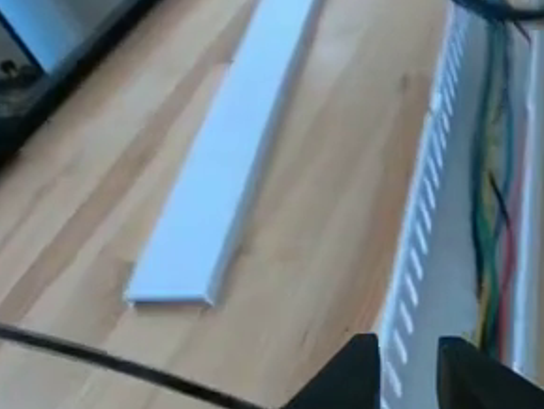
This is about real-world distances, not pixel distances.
the spot at pixel [499, 87]–the spot at pixel [251, 198] distance: 6.5 in.
real distance the spot at pixel [488, 238] to the spot at pixel [19, 189]: 13.8 in.
depth reading for the spot at pixel [251, 198]: 14.7 in.
depth to the spot at pixel [386, 223]: 12.6 in.
more distant of the spot at pixel [499, 87] / the spot at pixel [488, 238]: The spot at pixel [499, 87].
depth to the spot at pixel [304, 272]: 12.5 in.
